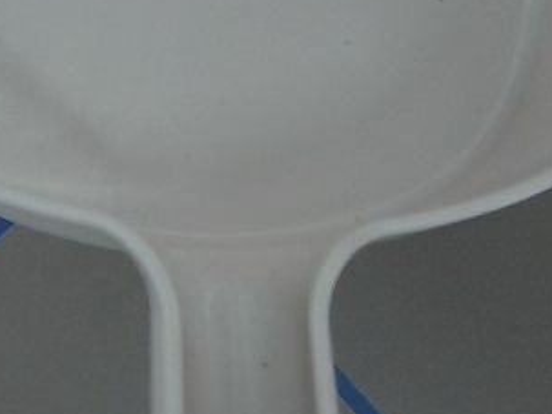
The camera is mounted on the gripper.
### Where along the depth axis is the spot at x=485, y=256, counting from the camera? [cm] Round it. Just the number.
44

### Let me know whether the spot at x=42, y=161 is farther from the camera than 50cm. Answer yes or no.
no

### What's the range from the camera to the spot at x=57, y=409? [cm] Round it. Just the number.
49

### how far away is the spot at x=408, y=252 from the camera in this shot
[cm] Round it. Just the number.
44

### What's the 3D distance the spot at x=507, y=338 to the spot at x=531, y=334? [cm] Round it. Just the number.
1

